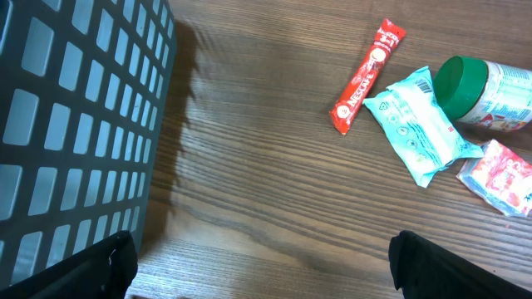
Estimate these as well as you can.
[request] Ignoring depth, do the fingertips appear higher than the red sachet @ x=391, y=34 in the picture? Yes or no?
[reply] No.
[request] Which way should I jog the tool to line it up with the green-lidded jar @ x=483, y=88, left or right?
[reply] right
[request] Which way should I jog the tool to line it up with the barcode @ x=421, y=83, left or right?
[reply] right
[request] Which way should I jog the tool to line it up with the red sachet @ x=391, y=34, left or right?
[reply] right
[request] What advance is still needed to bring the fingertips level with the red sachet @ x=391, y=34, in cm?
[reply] 29.2
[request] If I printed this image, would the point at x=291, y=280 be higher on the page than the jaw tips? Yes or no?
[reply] No.
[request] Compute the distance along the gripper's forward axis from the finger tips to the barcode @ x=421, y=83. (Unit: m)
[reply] 0.233
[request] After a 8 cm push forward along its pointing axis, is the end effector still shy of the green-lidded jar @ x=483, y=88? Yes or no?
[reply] Yes.
